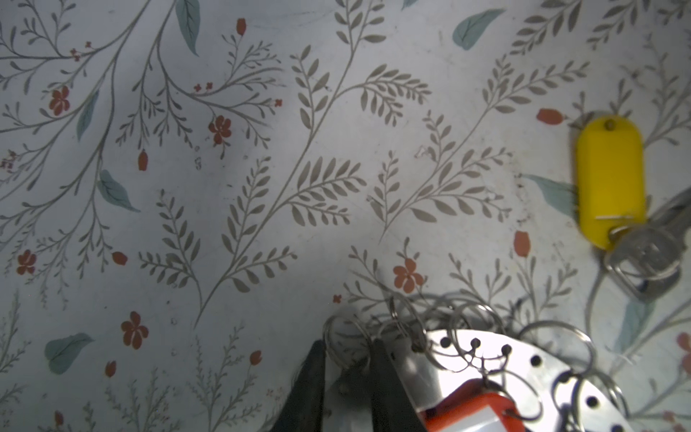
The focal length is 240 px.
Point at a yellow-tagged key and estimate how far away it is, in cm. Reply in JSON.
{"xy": [610, 168], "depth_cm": 9.1}
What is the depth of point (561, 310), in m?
0.096
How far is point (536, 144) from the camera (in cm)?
10.0
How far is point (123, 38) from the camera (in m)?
0.137
